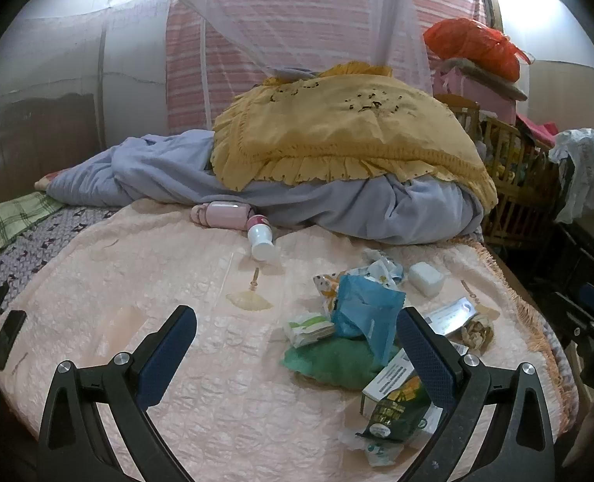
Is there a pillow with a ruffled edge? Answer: Yes, a yellow one.
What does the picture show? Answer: A gripper over a bed with a pale pink quilted cover, scattered bottles and packets, and a yellow ruffled pillow on folded bedding.
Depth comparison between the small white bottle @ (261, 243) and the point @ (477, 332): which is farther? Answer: The small white bottle.
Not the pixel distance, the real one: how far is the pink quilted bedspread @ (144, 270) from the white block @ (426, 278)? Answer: About 503 mm.
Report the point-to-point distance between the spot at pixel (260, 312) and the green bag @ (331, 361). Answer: About 144 mm.
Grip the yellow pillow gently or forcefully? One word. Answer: Gently
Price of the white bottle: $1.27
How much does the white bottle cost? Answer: It costs $1.27.
